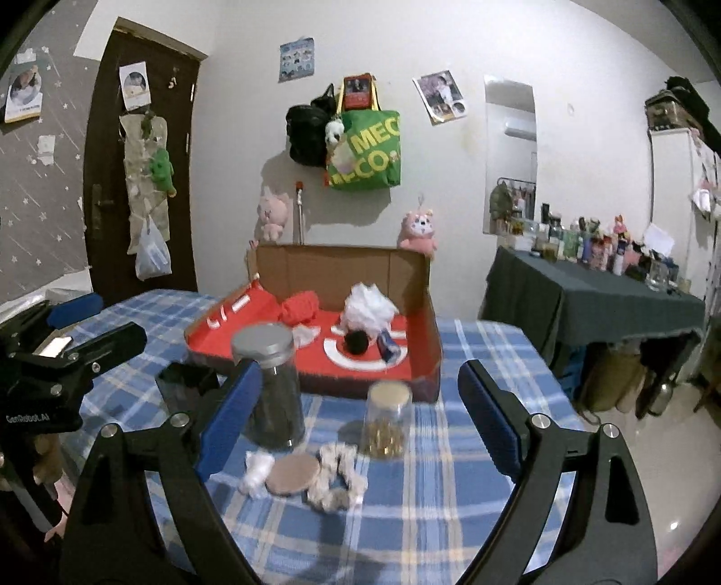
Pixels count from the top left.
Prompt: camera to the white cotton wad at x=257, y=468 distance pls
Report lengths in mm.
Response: 200 mm.

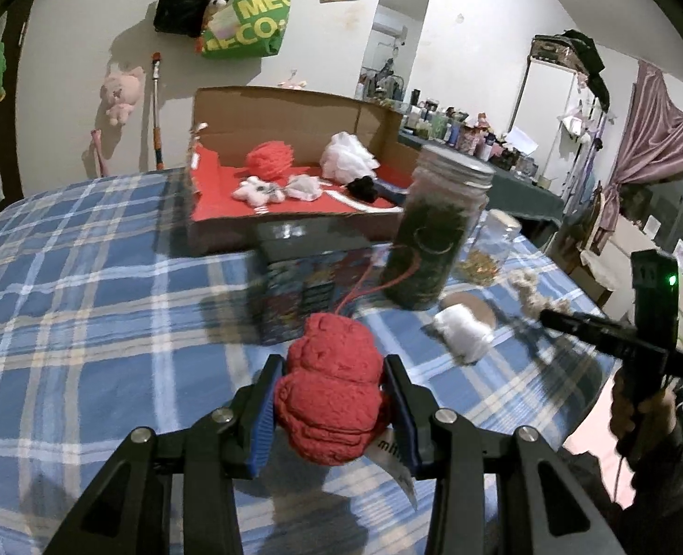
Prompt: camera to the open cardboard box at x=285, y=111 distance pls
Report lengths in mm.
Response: 408 mm.

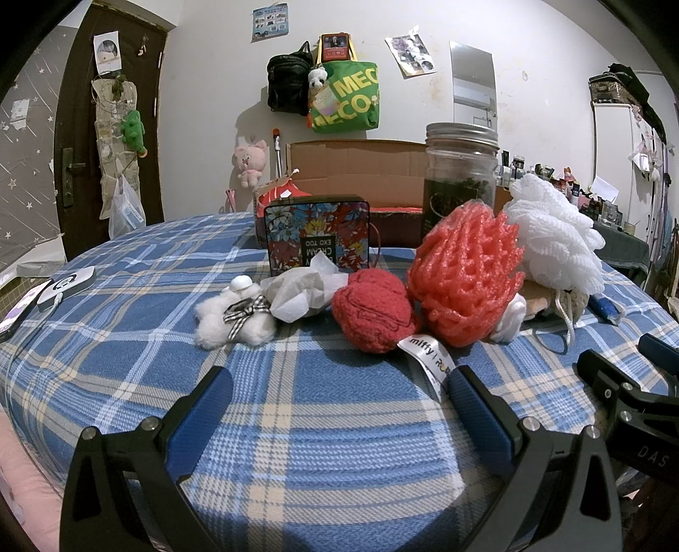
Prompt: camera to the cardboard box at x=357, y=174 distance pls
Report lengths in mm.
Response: 473 mm.

